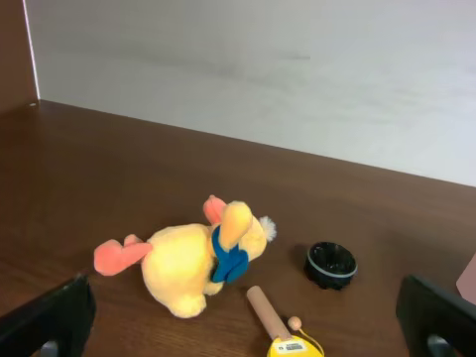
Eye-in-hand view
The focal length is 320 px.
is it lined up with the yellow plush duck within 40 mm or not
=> No.
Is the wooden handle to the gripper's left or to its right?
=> Right.
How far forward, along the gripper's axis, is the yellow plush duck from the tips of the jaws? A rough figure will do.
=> Roughly 141 mm.
